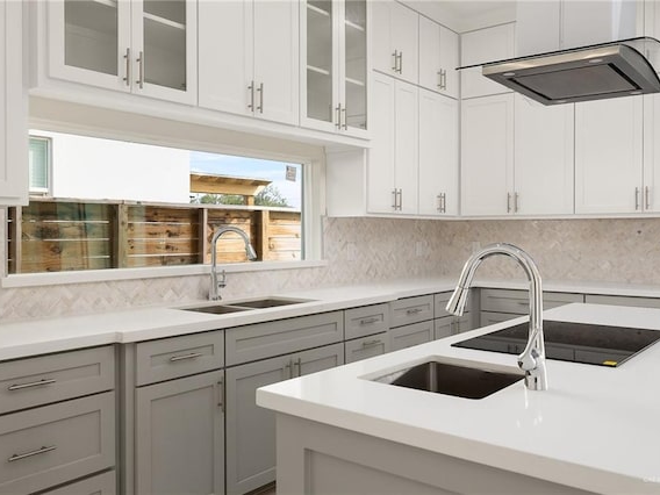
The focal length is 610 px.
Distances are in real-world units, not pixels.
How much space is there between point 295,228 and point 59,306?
1682mm

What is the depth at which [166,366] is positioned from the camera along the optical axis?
2372 mm

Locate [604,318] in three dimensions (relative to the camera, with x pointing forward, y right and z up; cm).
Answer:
(245, 111, -29)

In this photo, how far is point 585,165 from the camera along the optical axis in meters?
4.22

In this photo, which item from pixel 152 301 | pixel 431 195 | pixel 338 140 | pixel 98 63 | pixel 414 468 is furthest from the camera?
pixel 431 195

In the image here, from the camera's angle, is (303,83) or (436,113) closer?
(303,83)

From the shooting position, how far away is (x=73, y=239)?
9.22 ft

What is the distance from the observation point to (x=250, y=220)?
371 centimetres

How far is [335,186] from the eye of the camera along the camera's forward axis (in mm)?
4039

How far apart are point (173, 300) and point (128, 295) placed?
262 mm

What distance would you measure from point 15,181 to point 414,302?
7.99 feet

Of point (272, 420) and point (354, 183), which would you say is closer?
point (272, 420)

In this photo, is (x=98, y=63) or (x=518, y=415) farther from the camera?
(x=98, y=63)

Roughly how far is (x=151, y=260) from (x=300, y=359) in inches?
36.1

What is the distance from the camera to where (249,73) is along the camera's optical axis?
303 cm

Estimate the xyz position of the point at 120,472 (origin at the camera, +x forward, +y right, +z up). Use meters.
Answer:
(2.28, -0.78, -0.83)

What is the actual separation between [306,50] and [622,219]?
8.39 ft

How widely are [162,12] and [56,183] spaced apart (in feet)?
2.94

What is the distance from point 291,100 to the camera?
327 cm

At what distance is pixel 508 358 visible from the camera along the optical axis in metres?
1.73

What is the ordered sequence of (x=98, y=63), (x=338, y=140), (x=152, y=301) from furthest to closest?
(x=338, y=140)
(x=152, y=301)
(x=98, y=63)

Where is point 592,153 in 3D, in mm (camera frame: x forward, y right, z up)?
(4187, 1805, 644)

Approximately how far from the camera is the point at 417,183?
4.37 meters
